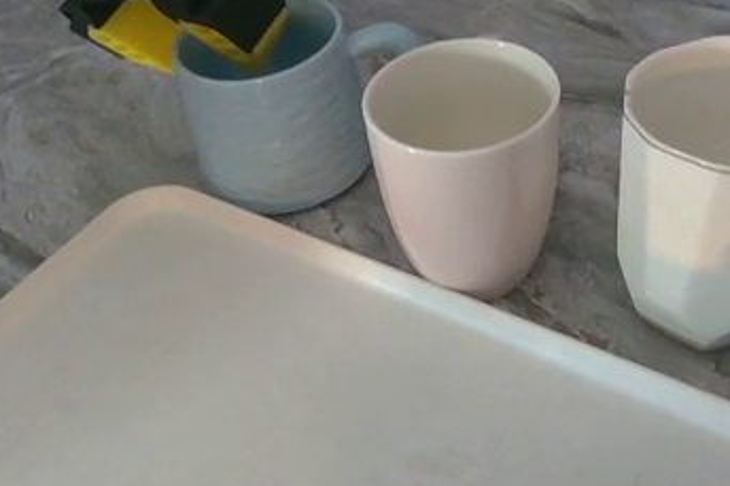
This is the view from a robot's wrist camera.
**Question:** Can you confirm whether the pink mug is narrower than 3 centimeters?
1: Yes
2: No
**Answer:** 2

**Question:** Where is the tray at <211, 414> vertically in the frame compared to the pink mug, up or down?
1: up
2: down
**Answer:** 2

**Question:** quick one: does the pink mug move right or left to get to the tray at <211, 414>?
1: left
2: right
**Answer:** 1

